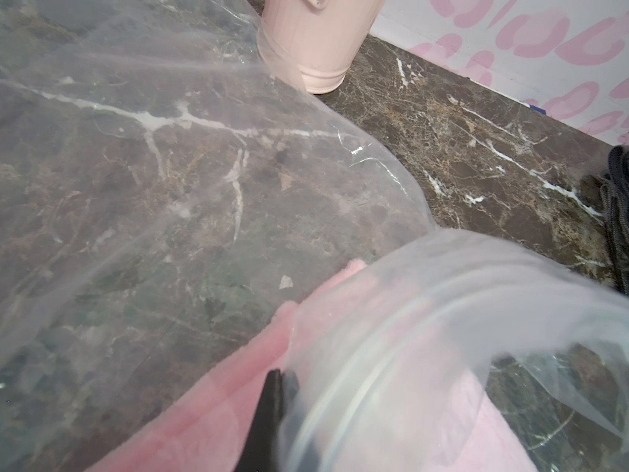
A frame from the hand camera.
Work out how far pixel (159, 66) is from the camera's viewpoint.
The camera is 190 millimetres from pixel (159, 66).
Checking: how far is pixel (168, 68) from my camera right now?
About 193 millimetres.
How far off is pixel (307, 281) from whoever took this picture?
It's about 184 millimetres away.
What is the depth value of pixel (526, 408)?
About 224 millimetres from the camera.
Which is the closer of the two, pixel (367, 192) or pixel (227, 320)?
Closer: pixel (227, 320)
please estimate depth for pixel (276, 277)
Somewhere near 176 millimetres.
